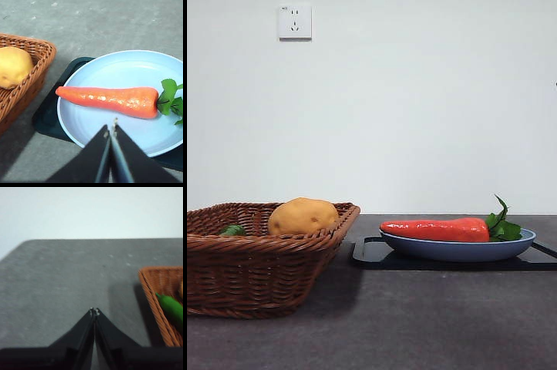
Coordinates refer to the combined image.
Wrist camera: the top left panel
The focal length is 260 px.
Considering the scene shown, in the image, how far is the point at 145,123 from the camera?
0.346 metres

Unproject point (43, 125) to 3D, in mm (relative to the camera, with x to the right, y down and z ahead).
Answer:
(-67, 48, 383)

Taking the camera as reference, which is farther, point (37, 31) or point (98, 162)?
point (37, 31)

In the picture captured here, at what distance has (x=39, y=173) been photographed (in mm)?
338

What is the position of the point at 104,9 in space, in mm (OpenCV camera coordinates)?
(30, -190, 601)

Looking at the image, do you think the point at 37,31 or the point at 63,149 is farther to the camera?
the point at 37,31

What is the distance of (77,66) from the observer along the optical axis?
46.7 cm

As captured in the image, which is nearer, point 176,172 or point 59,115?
point 176,172

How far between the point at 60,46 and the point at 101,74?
5.70 inches

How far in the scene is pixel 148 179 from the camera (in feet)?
0.262

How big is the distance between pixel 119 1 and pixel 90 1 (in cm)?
7.4

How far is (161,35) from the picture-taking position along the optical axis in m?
0.494

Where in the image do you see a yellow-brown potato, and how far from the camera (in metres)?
[7, 66], 0.395 metres

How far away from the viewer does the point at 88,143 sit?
0.107 m

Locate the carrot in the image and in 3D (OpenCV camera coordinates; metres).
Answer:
(109, 100), at (0.023, 0.012, 0.343)

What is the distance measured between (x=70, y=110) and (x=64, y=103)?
12 mm

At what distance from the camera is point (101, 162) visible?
9.3 cm

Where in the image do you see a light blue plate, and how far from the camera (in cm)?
(88, 121), 36.7 cm

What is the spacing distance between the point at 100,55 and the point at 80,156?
398 millimetres

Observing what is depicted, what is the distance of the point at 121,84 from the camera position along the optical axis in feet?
1.339
